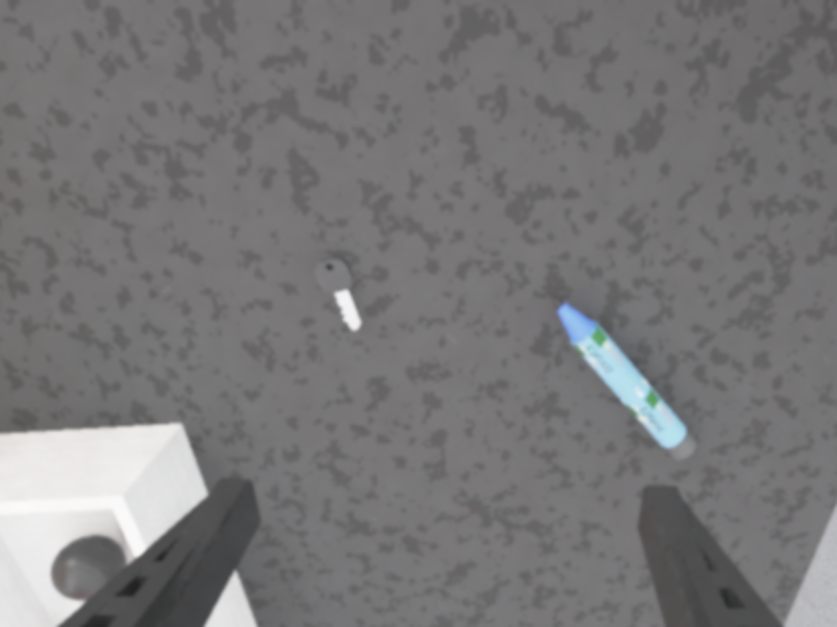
Of the surface at 251,148 and the bin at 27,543, the fingers are closer to the surface at 251,148.
The ball is located 377 millimeters from the end effector's fingertips.
Relative to the jaws and in their own frame, the surface at 493,95 is 4 millimeters to the right, 62 millimeters up and 229 millimeters forward.
For the jaws to reach the surface at 370,95, they need to travel 55 millimeters to the left, 62 millimeters up and 227 millimeters forward.
